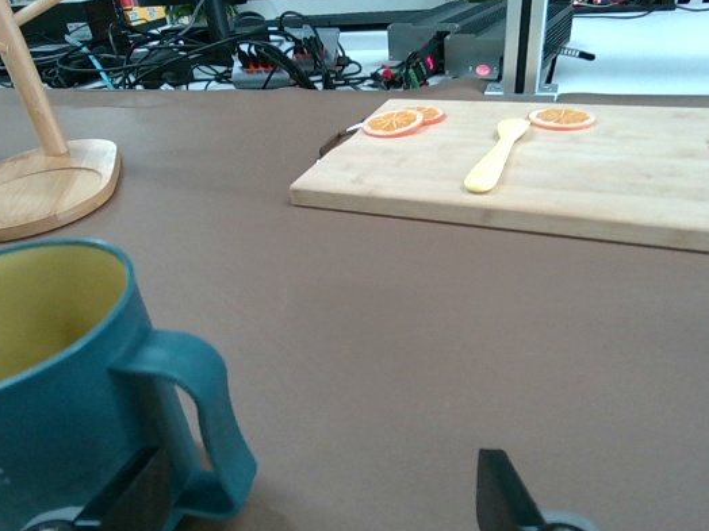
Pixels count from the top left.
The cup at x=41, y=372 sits 13 centimetres from the camera.
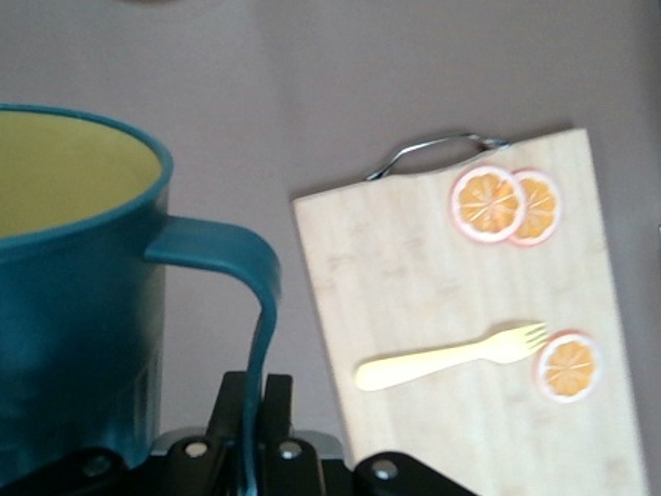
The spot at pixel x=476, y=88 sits 45 centimetres from the camera.
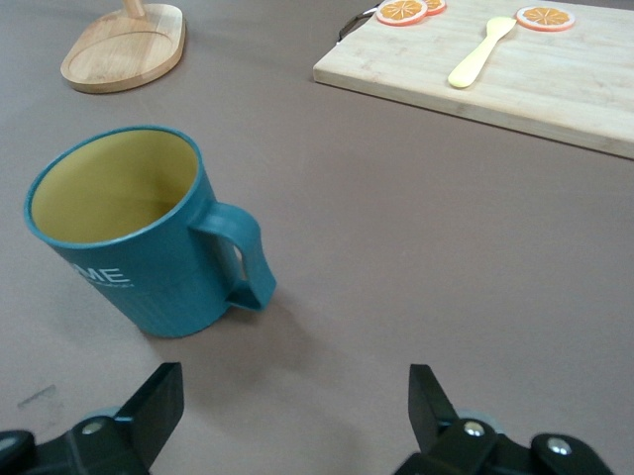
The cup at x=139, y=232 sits 16 centimetres from the camera.
